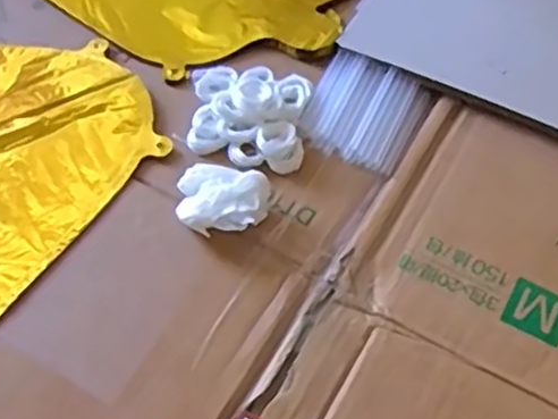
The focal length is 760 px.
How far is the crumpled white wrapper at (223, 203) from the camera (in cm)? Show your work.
Edge pixels: (177, 203), (271, 203)
True size: about 5.7 cm
Size in pixels = 271 - 177 = 94 px
Distance from the camera = focal length * true size / size in pixels = 760 * 5.7 / 94 = 46.1 cm
